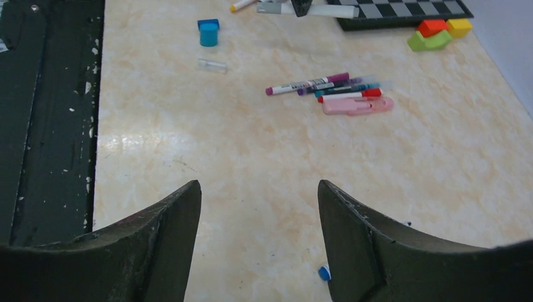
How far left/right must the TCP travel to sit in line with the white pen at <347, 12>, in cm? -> right: 10.0 cm
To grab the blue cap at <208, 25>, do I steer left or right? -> left
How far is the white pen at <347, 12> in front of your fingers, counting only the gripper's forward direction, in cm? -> about 25.4 cm
